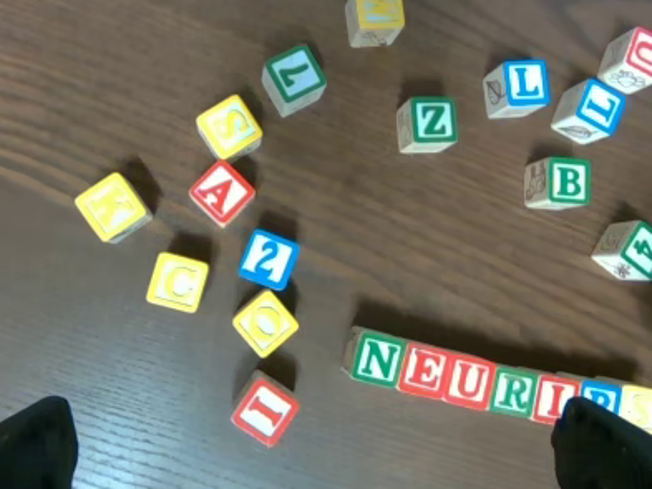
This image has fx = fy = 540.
The depth gap between pixel (7,406) and the farther pixel (468,77) is 6.2 cm.
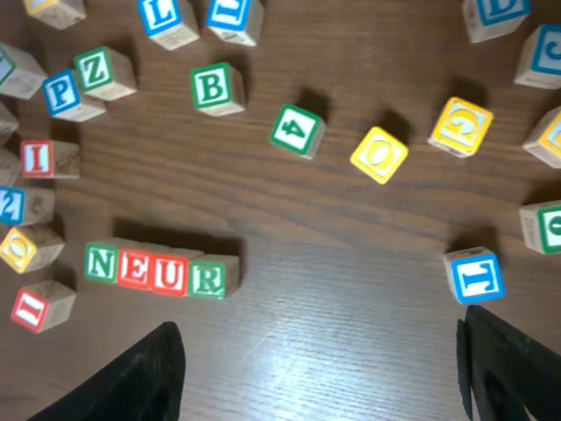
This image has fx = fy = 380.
The depth gap between pixel (506,185) and the farther pixel (1,161) is 8.7 cm.
